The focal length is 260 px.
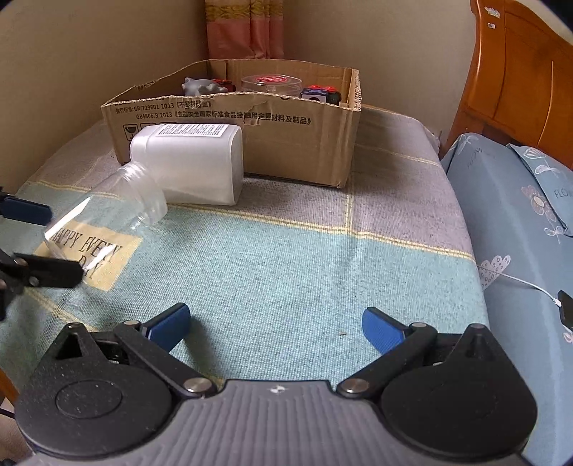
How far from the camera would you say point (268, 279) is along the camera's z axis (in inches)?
6.60

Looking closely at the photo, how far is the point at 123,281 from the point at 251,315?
0.09 m

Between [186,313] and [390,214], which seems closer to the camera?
[186,313]

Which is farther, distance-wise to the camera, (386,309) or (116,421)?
(386,309)

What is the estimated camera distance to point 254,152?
21.5 cm

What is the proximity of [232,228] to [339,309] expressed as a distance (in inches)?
3.78

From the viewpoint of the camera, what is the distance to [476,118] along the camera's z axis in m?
0.64

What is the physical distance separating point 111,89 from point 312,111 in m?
0.50

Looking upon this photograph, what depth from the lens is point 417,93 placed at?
0.82m

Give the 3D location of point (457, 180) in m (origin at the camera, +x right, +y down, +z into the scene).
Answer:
(0.591, -0.216, 0.706)

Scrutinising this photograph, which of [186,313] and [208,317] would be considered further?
[208,317]

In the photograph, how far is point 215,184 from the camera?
192 millimetres

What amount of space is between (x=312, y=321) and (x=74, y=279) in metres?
0.15

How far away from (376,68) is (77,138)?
3.272 ft

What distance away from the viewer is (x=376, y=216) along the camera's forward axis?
209 millimetres

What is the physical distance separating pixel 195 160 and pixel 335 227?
0.375 feet

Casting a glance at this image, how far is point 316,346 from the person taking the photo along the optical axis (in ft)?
0.46

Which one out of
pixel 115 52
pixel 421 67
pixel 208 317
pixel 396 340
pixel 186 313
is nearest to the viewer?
pixel 396 340

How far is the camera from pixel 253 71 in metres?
0.36

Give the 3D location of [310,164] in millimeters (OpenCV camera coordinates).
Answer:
(28, -67, 211)

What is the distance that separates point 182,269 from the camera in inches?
6.72

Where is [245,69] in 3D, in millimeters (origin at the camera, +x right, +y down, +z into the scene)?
(-49, -287, 363)

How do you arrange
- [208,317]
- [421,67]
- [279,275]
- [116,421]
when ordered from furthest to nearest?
[421,67]
[279,275]
[208,317]
[116,421]
